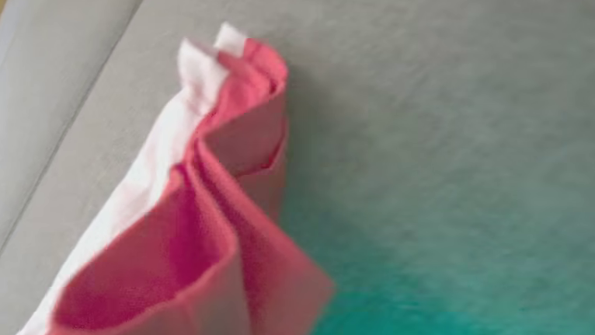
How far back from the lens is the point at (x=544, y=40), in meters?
about 0.104 meters
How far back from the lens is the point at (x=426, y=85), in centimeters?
about 11.6 centimeters
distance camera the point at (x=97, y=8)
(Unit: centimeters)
about 51.3 centimeters
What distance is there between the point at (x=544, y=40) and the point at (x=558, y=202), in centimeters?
about 4.0 centimeters
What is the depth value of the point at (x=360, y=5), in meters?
about 0.142 meters
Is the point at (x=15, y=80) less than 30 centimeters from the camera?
nope
